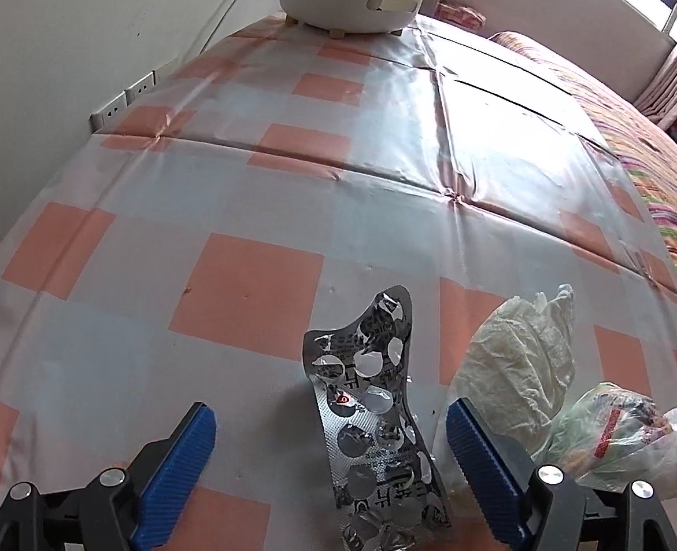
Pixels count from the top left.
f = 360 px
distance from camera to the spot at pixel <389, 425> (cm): 12
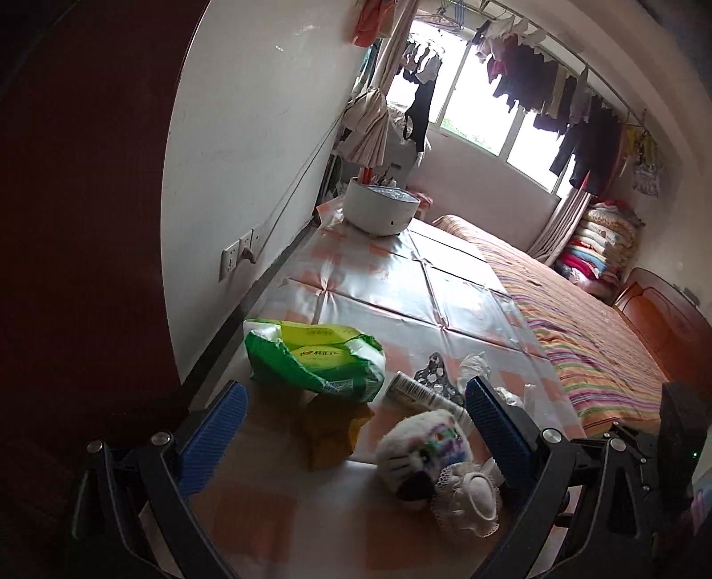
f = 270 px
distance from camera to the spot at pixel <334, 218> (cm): 70
